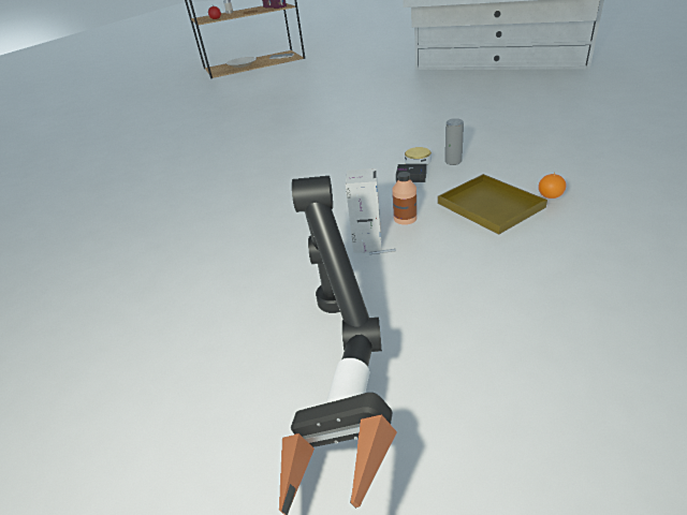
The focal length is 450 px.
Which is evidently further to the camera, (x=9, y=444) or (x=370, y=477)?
(x=9, y=444)

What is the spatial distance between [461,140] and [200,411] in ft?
3.449

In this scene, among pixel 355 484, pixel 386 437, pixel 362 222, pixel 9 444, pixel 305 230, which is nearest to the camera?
pixel 355 484

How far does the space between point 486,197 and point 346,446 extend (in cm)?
80.5

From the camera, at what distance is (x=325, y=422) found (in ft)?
1.976

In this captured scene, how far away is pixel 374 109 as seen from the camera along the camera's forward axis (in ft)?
6.260

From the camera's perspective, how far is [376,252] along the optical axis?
1091 millimetres

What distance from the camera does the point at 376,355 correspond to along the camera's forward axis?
33.15 inches

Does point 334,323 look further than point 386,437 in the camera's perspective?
Yes

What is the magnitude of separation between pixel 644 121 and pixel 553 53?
27.12 inches

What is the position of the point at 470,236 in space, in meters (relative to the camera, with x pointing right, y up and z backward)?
(0.312, 0.051, -1.110)

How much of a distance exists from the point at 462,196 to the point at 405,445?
764 millimetres

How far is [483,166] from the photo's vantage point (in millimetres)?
1393

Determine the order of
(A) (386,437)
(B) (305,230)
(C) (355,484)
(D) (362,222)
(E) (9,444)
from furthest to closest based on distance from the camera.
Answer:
(B) (305,230)
(D) (362,222)
(E) (9,444)
(A) (386,437)
(C) (355,484)

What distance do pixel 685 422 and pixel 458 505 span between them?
1.214 ft

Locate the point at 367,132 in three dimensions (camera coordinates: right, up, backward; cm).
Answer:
(9.2, 47.5, -171.7)

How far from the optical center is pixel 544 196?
120.0cm

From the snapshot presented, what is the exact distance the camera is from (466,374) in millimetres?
785

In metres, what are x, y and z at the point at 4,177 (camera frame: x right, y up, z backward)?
(-1.314, 0.310, -1.754)

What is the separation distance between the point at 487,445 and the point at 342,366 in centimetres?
25.0

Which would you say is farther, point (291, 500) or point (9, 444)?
point (9, 444)

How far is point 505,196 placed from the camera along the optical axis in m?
1.234

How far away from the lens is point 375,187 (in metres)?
0.995
